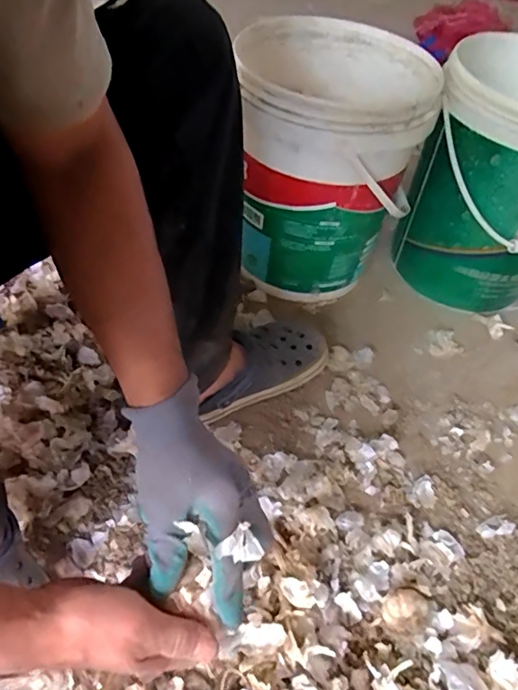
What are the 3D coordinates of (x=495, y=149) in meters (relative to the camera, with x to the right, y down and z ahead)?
(0.315, -0.260, 0.672)

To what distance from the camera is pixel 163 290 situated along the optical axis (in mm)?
411

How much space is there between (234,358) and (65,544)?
30.3 centimetres

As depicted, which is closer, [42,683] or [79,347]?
[42,683]

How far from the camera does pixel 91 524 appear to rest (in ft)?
1.956

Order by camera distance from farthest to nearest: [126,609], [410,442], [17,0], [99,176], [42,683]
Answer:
[410,442]
[42,683]
[99,176]
[126,609]
[17,0]

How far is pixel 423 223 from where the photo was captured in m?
0.883

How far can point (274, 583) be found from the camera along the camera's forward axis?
56.9cm

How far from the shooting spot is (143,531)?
600 millimetres

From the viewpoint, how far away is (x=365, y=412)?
73.5 centimetres

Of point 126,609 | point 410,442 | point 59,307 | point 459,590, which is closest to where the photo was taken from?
point 126,609

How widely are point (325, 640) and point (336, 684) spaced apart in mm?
53

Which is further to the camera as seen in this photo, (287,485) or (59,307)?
(59,307)

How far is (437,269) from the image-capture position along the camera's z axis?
0.867m

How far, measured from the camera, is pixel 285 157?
2.136ft

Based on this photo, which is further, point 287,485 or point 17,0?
point 287,485

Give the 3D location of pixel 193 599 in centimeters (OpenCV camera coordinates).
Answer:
(-4.7, 18.0, 35.6)

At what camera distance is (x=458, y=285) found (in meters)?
0.851

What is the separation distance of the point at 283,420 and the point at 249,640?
28.5cm

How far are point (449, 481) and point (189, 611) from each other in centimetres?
44.3

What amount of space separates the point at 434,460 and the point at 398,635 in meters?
0.236

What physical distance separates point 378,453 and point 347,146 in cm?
40.1

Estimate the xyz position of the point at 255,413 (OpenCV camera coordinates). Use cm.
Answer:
(-0.5, 9.8, 71.7)
